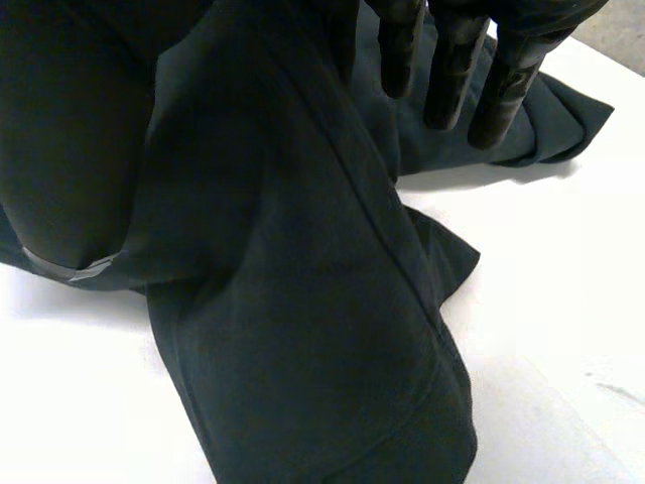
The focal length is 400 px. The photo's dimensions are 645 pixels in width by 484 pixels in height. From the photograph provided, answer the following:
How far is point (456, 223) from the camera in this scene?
9.64 inches

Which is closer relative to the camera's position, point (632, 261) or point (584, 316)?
point (584, 316)

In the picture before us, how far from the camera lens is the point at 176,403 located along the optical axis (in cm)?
15.9

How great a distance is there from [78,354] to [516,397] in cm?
19.2

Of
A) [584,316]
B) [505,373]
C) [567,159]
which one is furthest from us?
[567,159]

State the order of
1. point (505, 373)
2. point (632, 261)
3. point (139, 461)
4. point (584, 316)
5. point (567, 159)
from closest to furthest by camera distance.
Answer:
point (139, 461)
point (505, 373)
point (584, 316)
point (632, 261)
point (567, 159)

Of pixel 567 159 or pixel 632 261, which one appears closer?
pixel 632 261

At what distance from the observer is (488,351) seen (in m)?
0.188

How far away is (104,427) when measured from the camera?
0.496 ft

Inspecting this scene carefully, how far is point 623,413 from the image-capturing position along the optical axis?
0.181 meters

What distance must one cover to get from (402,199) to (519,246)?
7.7 centimetres

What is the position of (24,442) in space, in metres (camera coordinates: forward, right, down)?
(0.146, -0.109, 0.076)

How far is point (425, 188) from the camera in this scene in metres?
0.262

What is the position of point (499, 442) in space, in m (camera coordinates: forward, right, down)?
(0.161, 0.074, 0.083)

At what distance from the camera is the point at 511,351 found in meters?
0.191

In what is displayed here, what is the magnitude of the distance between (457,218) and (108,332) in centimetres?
20.1

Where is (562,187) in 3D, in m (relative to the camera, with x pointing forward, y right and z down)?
(0.299, 0.185, -0.039)

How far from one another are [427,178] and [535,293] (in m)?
0.099

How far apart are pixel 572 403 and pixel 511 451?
0.143ft

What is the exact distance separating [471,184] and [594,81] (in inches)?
13.72

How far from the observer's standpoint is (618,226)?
0.280 metres

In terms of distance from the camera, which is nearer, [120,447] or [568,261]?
[120,447]

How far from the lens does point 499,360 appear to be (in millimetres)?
186
